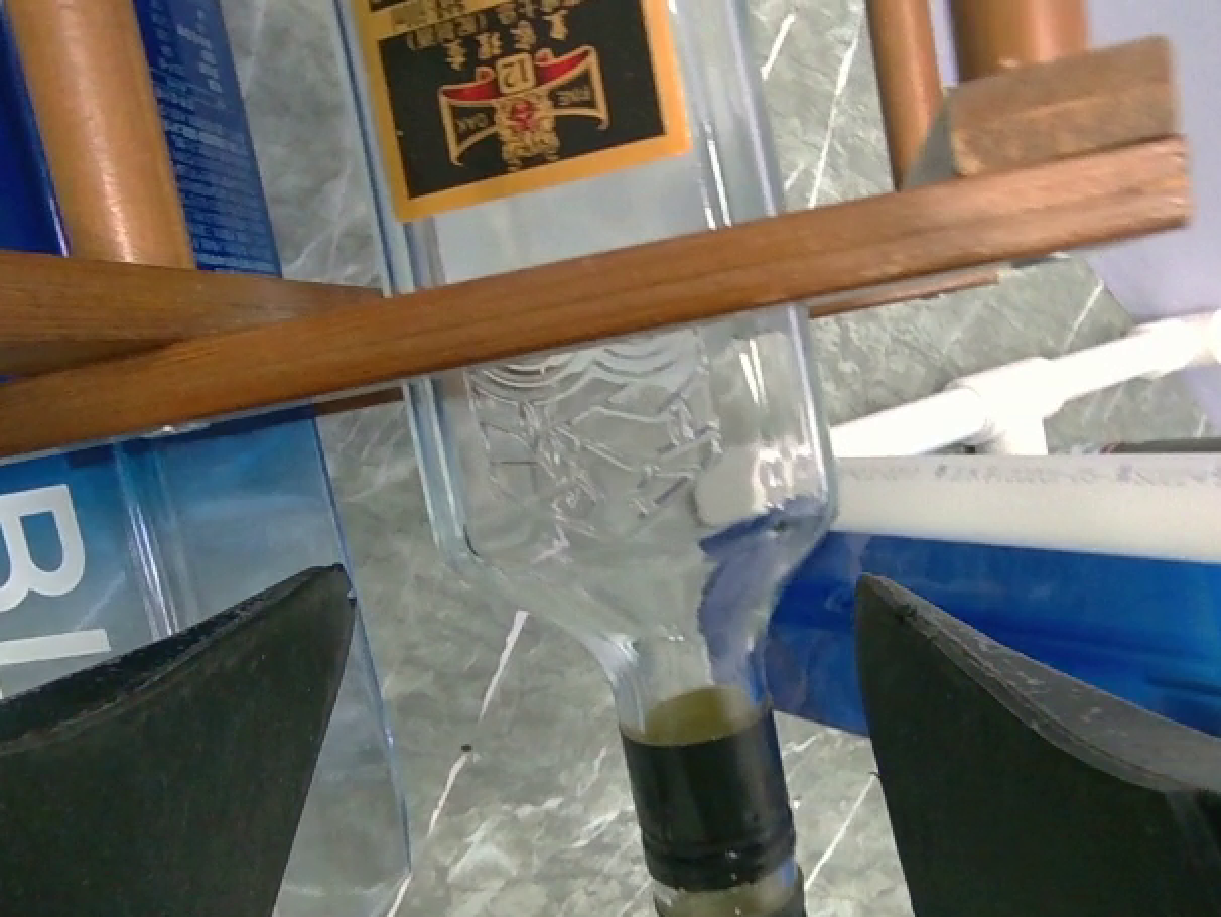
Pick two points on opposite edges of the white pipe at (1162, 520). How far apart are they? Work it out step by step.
Actual span ≈ 2.4 cm
Edge pixels: (1162, 556), (1164, 455)
Span in the image = sqrt((1164 - 1162)^2 + (556 - 455)^2) = 101 px
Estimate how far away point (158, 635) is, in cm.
14.8
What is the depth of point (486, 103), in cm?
12.4
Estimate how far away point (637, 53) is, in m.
0.12
